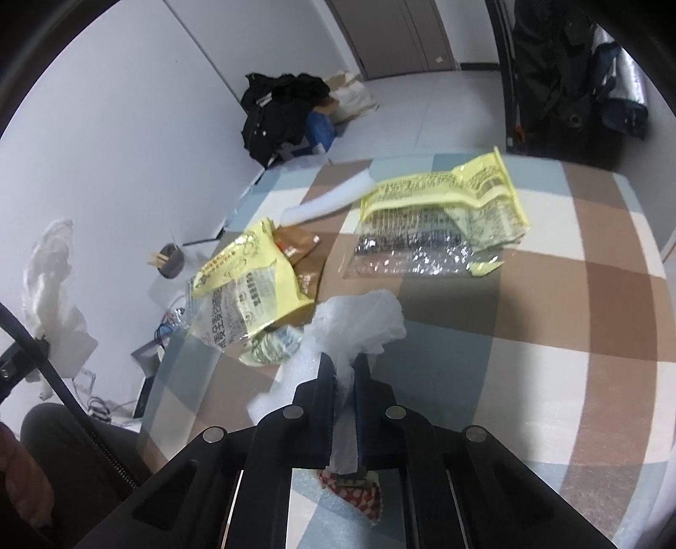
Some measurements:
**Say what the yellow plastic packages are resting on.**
The table with the checked cover

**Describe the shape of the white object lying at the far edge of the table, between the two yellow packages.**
It is a long, narrow strip.

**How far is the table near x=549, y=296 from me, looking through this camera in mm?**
120 mm

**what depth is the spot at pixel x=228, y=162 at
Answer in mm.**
1000 mm

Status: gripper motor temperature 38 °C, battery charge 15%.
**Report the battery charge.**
15%

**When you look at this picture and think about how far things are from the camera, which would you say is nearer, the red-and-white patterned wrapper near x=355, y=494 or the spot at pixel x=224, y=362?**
the red-and-white patterned wrapper near x=355, y=494

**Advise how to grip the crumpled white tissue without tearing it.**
Pinch it gently

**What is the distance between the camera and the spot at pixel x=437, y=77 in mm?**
1402 mm

